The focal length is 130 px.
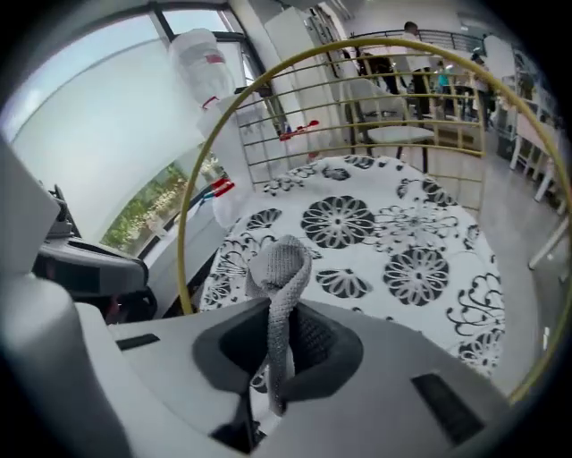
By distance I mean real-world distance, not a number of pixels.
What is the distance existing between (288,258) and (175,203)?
1.323 m

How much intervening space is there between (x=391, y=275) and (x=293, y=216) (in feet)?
0.537

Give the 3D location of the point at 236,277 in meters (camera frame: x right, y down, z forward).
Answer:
(-0.074, 0.071, 0.196)

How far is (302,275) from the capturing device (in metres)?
0.092

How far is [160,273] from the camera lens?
0.657 meters

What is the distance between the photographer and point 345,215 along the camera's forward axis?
0.192 meters

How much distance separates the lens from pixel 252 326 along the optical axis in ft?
0.233

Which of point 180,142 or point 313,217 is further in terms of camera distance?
point 180,142

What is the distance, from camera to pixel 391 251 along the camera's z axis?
5.74 inches

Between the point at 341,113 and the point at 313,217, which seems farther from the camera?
the point at 341,113

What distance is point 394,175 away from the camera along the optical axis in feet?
0.492

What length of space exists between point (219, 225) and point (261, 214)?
0.799 meters

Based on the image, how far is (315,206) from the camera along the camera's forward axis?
21.3 cm

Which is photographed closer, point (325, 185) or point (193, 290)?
point (325, 185)

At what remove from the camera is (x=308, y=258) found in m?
0.099

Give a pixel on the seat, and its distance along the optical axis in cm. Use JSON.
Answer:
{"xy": [393, 241], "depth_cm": 14.8}

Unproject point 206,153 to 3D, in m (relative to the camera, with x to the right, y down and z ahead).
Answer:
(-0.146, -0.146, 0.212)

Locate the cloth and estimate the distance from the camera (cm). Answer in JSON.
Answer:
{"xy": [281, 264], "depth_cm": 9.9}

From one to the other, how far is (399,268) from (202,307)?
0.895 feet
